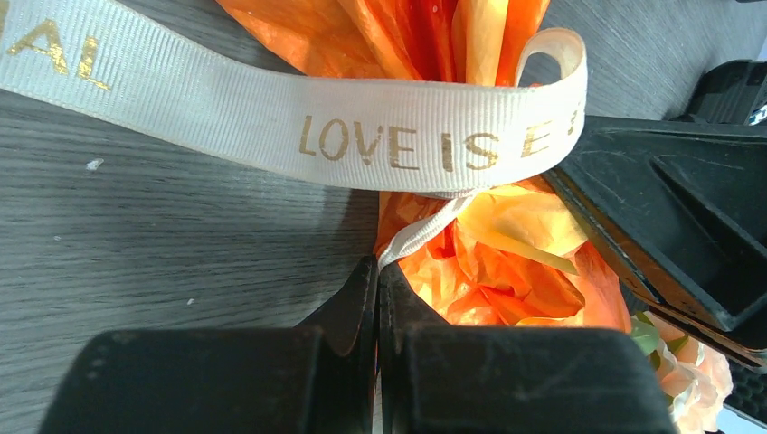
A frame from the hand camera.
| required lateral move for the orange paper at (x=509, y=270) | right |
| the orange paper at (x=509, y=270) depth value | 15.7 cm |
